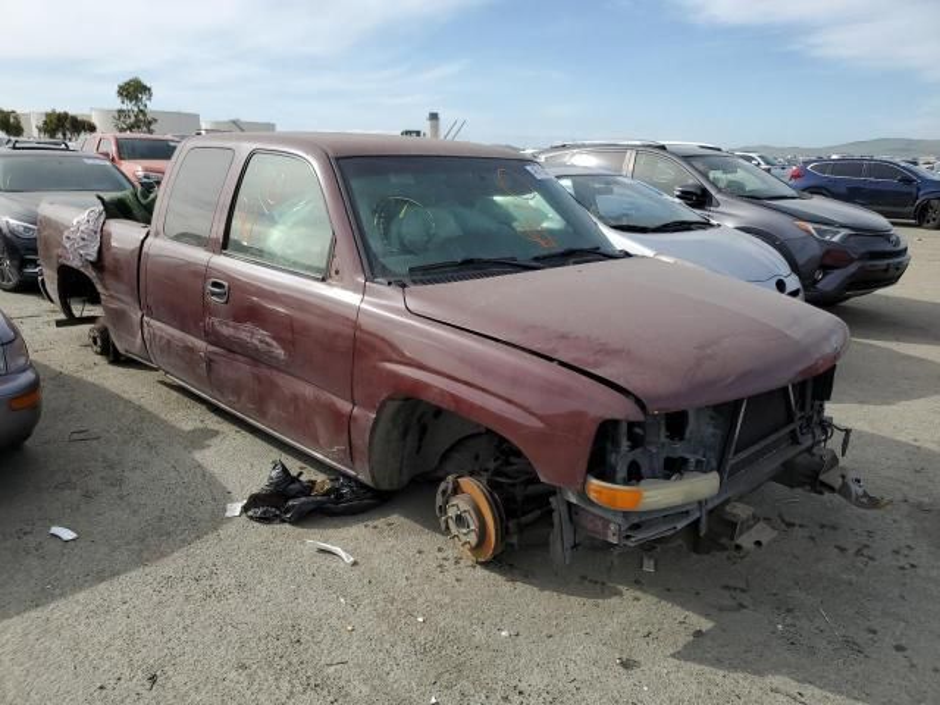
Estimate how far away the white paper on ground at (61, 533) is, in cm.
347.3
